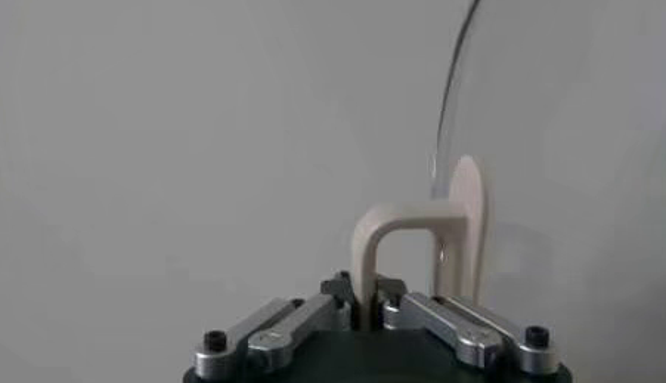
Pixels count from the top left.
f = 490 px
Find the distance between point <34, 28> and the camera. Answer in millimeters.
629
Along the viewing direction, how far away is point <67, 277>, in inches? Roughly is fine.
30
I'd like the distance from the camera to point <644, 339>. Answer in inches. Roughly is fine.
25
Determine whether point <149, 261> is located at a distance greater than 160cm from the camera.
no
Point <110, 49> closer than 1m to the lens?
yes
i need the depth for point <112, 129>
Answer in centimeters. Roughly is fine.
66
